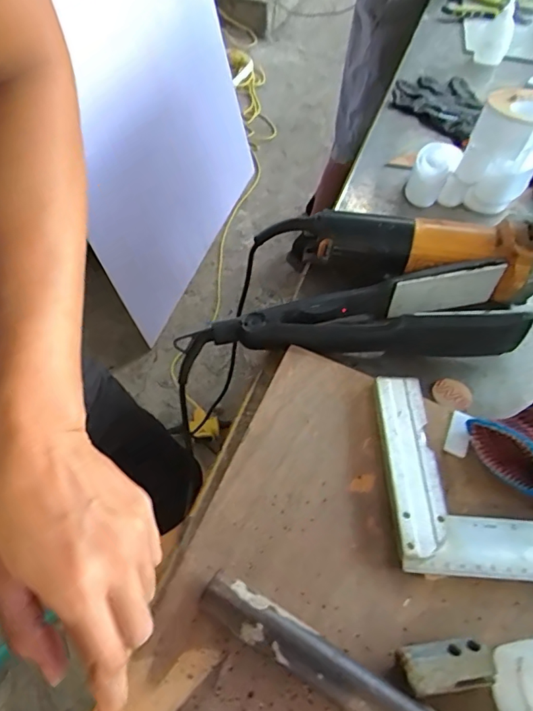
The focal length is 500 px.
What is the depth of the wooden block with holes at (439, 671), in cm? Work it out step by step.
Edge pixels: (404, 673), (492, 659)
Physical size: about 5.3 cm
Size in the image = sqrt((492 - 404)^2 + (673 - 659)^2) = 89 px
Depth = focal length * physical size / size in the image = 500 * 5.3 / 89 = 29.8 cm
